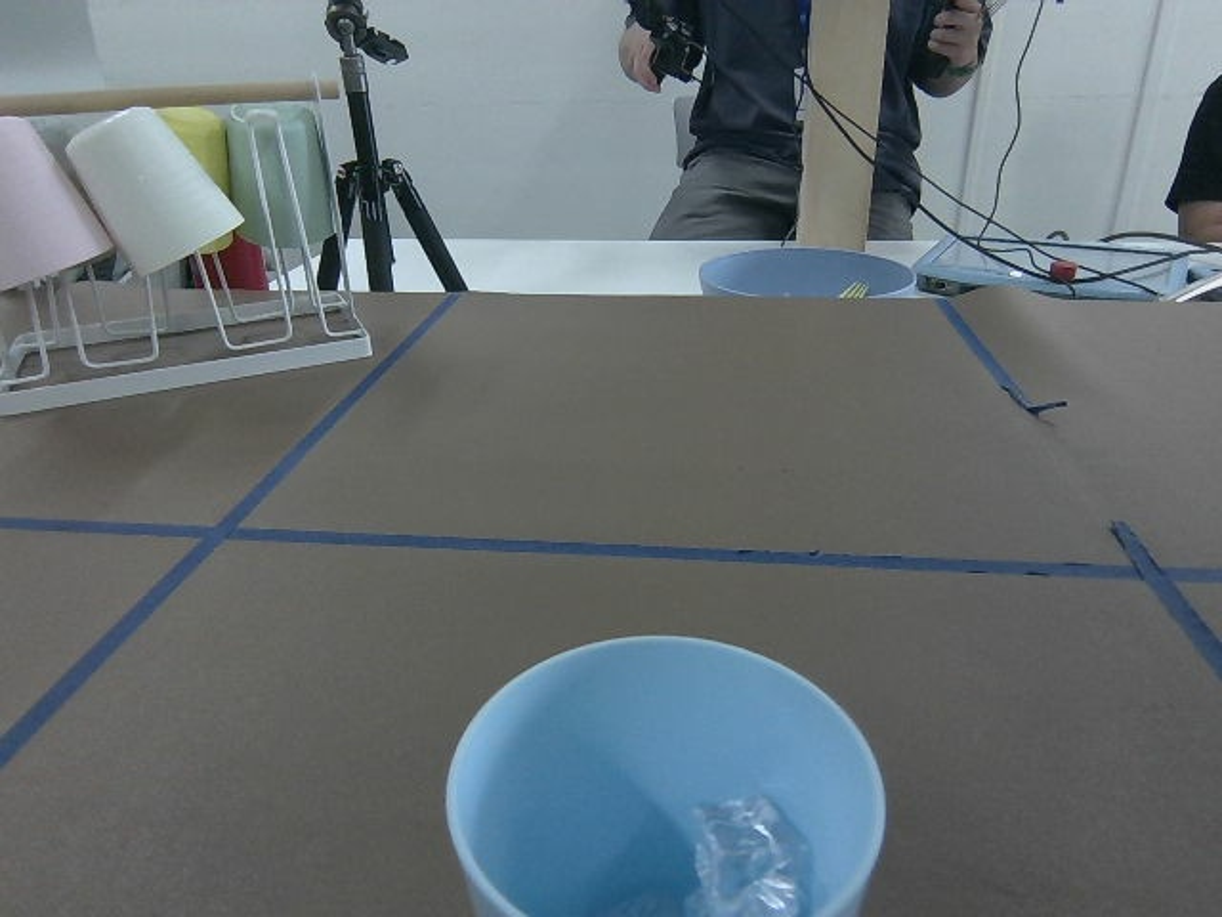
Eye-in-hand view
### If I'm looking through this camera, how far away is the cup at [159, 205]?
0.522 meters.

### width check, the cup at [159, 205] vs 0.03 meters: is it wider
Answer yes or no.
Yes.

